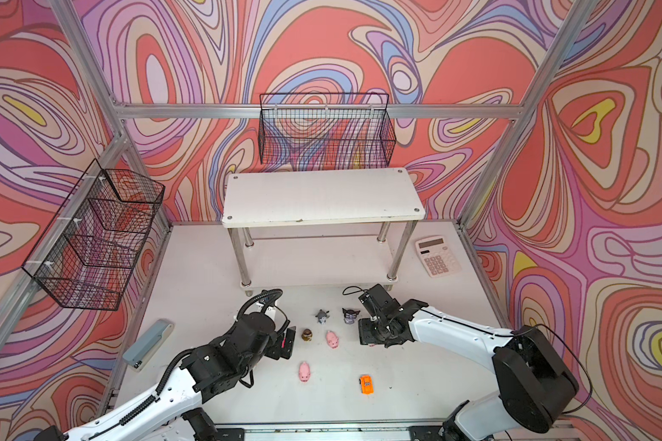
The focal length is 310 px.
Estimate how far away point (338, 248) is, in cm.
107.5
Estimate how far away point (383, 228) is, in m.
1.046
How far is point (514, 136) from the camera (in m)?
0.964
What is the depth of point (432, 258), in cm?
109.3
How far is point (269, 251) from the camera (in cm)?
109.3
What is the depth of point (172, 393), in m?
0.490
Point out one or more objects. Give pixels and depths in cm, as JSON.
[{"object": "orange toy car", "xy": [365, 381], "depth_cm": 82.3}, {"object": "dark purple figure toy", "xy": [349, 315], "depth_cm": 92.0}, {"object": "pink white calculator", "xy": [437, 257], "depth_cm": 109.8}, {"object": "grey shark toy", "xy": [322, 316], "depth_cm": 93.6}, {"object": "grey stapler", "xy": [150, 341], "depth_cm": 87.0}]
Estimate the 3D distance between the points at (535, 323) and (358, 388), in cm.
54.7
